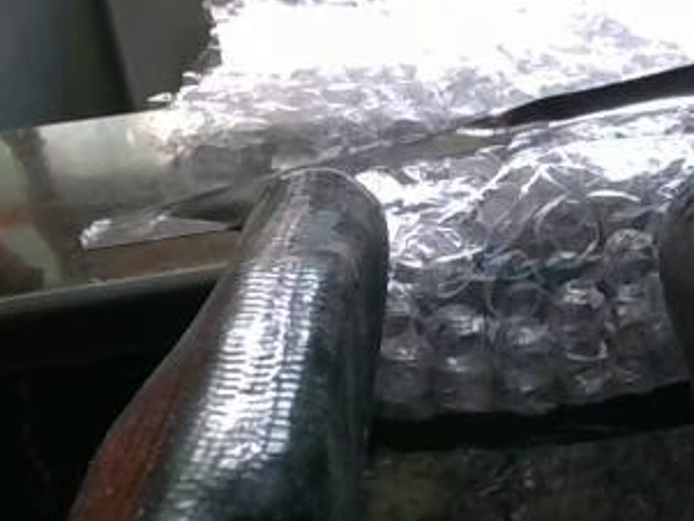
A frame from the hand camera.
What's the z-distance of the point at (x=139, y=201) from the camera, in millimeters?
187 mm
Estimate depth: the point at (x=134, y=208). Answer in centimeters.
18.5 cm
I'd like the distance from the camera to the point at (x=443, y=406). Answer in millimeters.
149 mm
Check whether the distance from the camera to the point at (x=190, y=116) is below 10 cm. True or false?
false
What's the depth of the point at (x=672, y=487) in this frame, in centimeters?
16.2 cm
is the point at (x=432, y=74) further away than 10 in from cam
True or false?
false
